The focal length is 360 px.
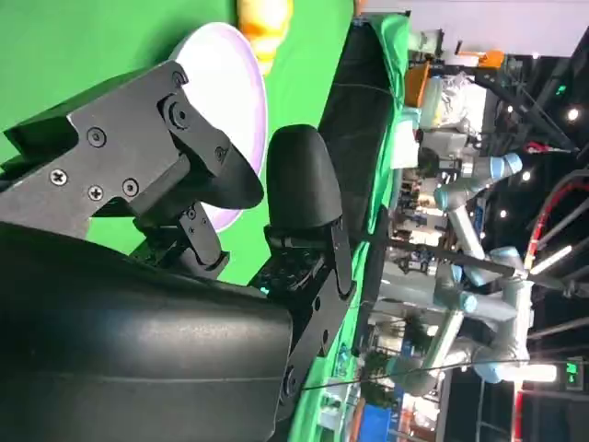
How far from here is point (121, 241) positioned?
26.5 cm
